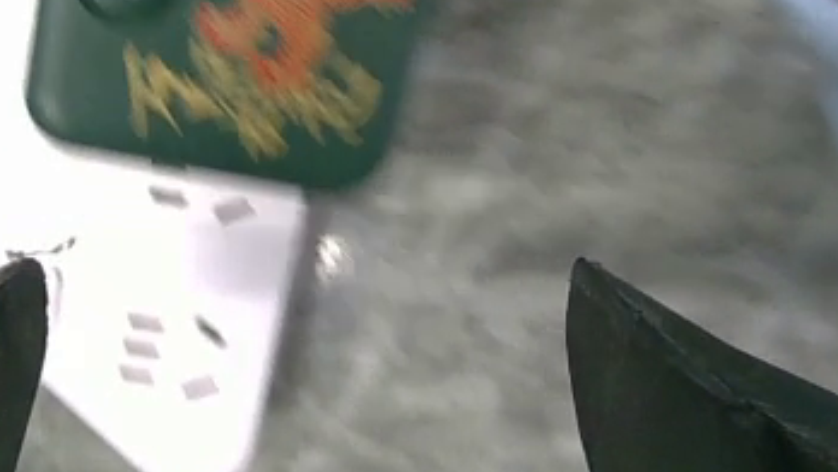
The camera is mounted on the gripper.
side offset from the fingertips to the white power strip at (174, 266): 2.9 centimeters left
end effector to the white power strip axial: 3.2 centimeters
